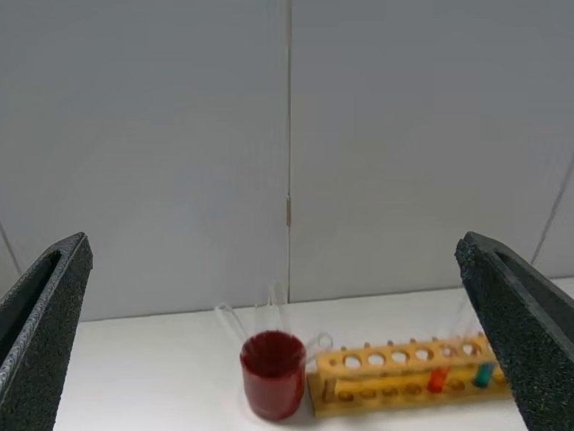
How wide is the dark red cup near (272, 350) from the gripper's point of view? Just about 7.4 cm.
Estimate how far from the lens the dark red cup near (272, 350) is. 62.0 cm.
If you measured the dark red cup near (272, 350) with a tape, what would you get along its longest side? It comes to about 11.2 cm.
